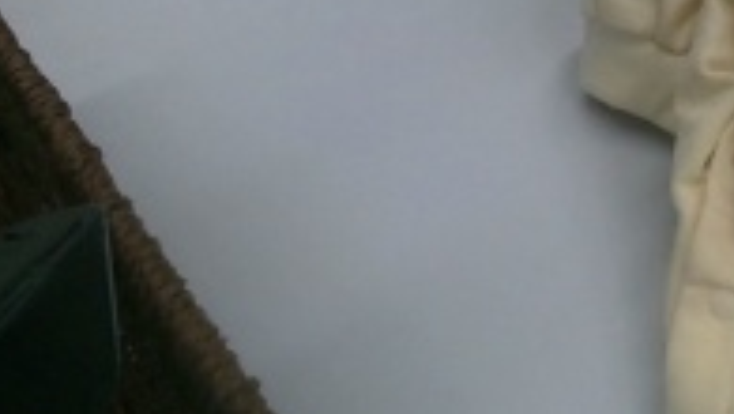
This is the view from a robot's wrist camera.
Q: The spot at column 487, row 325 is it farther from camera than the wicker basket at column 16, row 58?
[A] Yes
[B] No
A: [A] Yes
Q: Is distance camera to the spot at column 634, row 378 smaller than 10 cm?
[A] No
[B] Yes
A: [A] No
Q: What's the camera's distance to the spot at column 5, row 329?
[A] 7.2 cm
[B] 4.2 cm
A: [A] 7.2 cm
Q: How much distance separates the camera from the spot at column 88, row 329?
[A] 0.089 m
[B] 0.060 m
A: [A] 0.089 m
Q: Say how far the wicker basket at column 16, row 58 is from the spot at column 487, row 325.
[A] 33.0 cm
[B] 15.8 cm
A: [B] 15.8 cm
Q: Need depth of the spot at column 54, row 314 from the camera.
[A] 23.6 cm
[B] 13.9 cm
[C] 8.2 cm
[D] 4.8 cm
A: [C] 8.2 cm
